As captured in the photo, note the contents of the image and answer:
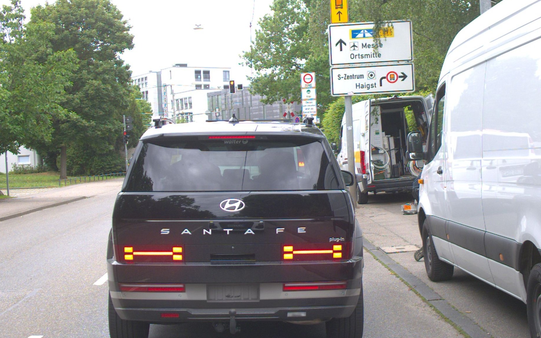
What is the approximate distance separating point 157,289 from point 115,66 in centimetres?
5379

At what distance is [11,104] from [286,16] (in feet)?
105

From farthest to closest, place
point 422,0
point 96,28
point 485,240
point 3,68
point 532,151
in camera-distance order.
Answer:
1. point 96,28
2. point 3,68
3. point 422,0
4. point 485,240
5. point 532,151

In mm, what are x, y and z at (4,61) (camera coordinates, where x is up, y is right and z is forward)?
(3583, -8937, 33575)

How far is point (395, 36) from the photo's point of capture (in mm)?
23891

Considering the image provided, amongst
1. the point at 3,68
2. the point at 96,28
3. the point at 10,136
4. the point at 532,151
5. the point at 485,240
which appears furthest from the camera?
the point at 96,28

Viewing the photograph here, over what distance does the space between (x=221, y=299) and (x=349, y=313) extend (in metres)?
0.86

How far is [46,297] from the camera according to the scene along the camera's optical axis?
1032 centimetres

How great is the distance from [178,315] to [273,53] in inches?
2254

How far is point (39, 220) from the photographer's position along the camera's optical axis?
995 inches

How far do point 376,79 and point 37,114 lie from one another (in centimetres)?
1689

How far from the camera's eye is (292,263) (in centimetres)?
671

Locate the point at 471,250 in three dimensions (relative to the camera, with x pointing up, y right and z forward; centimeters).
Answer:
(-71, 176, 881)

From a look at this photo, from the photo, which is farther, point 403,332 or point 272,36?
point 272,36

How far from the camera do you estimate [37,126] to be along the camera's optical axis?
36746mm

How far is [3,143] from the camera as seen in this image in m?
35.2

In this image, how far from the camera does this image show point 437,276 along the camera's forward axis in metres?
10.8

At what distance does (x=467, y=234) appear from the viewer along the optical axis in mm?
8901

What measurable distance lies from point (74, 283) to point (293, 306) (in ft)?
17.4

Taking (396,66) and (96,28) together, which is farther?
(96,28)

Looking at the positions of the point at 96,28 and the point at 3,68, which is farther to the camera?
the point at 96,28

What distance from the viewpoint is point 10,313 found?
30.8 feet

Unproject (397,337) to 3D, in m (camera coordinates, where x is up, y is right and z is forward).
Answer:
(-1.35, 1.02, 8.05)
